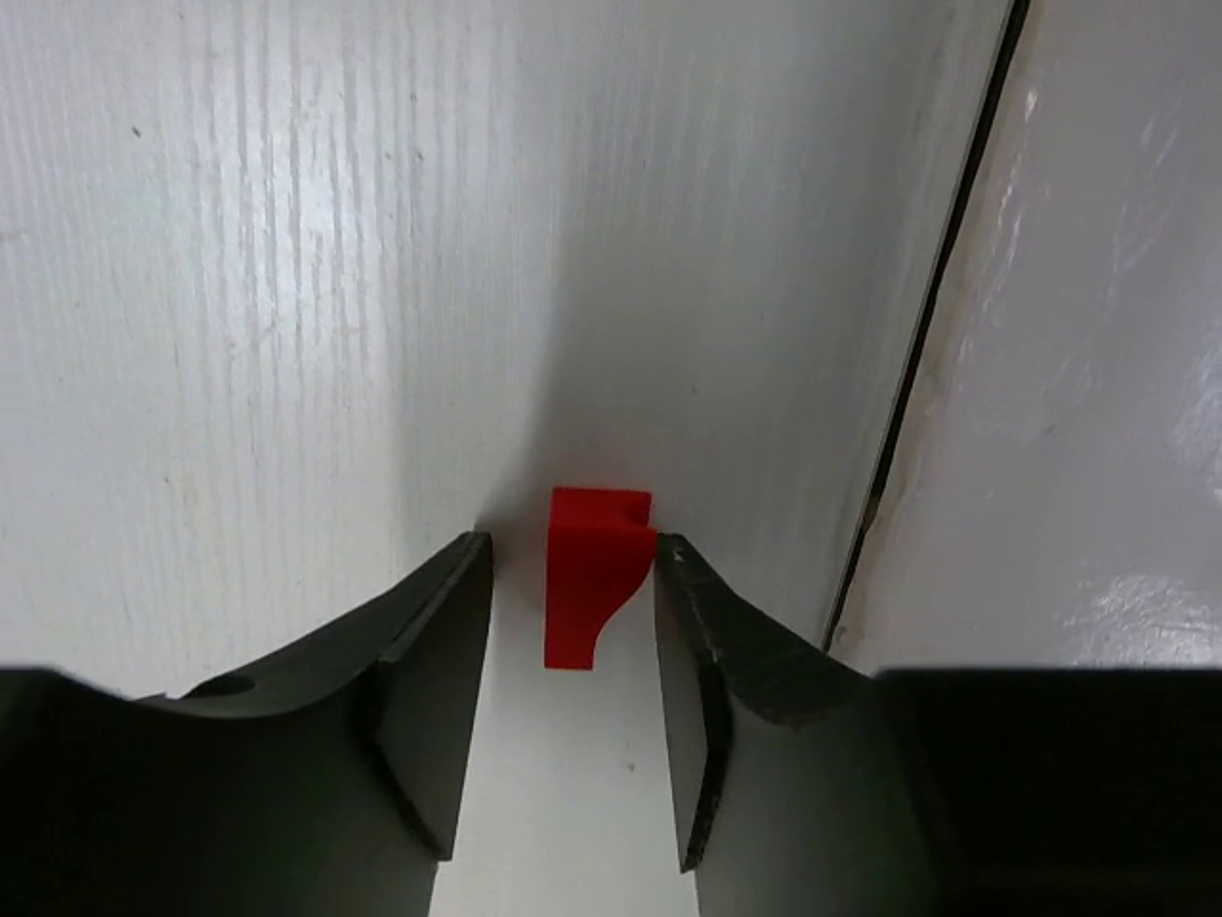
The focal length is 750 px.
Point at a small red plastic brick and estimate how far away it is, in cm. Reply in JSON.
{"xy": [600, 535], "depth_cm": 13.4}
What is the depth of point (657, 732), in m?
0.171
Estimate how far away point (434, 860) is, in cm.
10.4
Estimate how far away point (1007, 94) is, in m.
0.114
